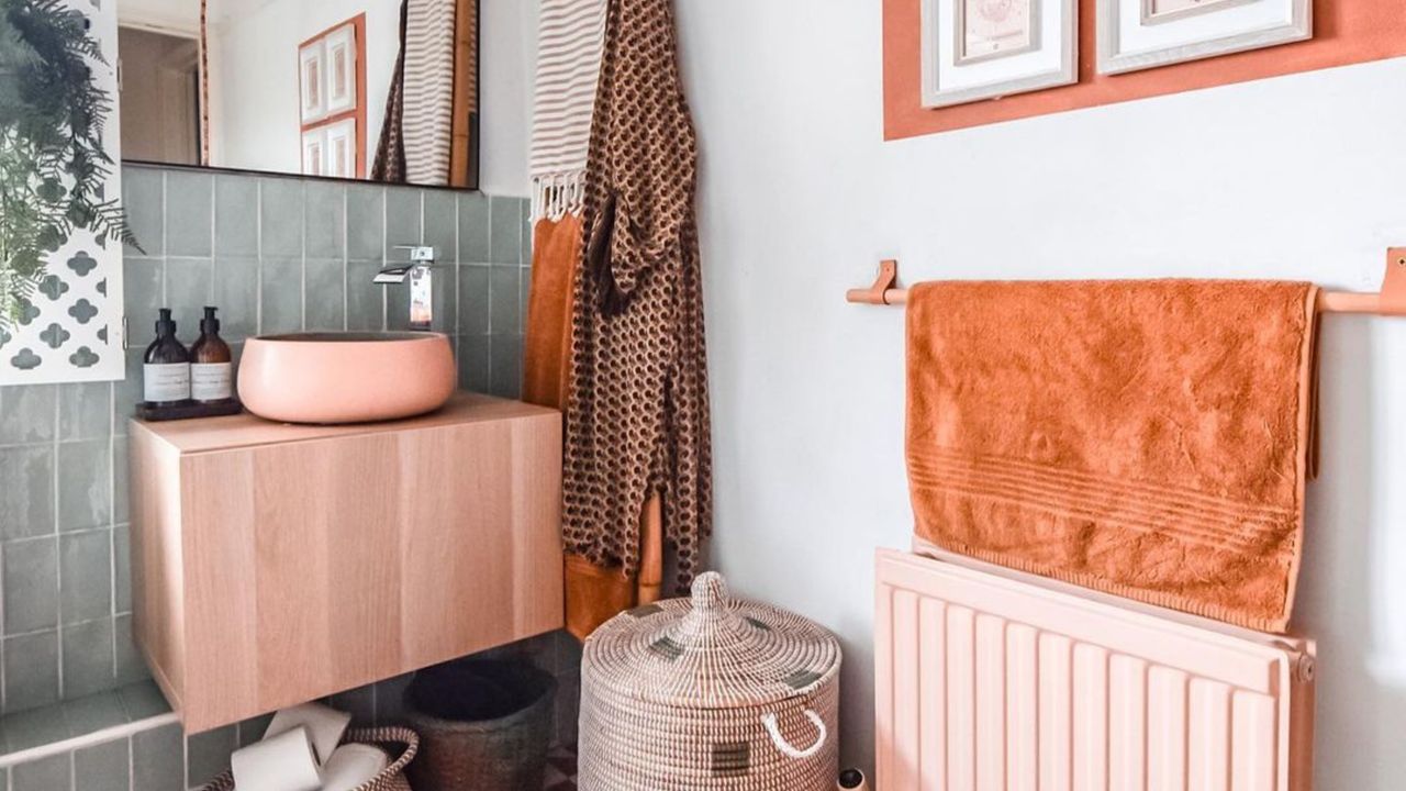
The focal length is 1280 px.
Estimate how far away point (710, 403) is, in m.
2.600
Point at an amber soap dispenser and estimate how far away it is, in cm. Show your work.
Position in the image: (211, 365)
Edges: (207, 305), (212, 403)
Span in the image = √((212 − 207)² + (403 − 305)²) = 98 px
Physical span ≈ 18.7 cm
Distance from the camera = focal length × physical span ÷ span in the image = 1280 × 18.7 ÷ 98 = 244.2 cm
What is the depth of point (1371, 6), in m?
1.702
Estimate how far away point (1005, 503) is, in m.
2.025
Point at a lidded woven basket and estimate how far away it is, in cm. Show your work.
Position in the image: (711, 699)
Edges: (581, 701), (837, 695)
Span in the image = √((837 − 581)² + (701 − 695)²) = 256 px
Physical span ≈ 43.5 cm
Distance from the camera = focal length × physical span ÷ span in the image = 1280 × 43.5 ÷ 256 = 217.5 cm
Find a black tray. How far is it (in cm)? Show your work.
Position in the image: (189, 410)
Edges: (136, 413), (244, 409)
Span in the image = √((244 − 136)² + (413 − 409)²) = 108 px
Physical span ≈ 20.2 cm
Distance from the camera = focal length × physical span ÷ span in the image = 1280 × 20.2 ÷ 108 = 239.4 cm
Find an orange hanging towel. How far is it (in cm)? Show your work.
Position in the image: (1118, 435)
Edges: (910, 385), (1304, 480)
Span in the image = √((1304 − 910)² + (480 − 385)²) = 405 px
Physical span ≈ 59.9 cm
Distance from the camera = focal length × physical span ÷ span in the image = 1280 × 59.9 ÷ 405 = 189.3 cm
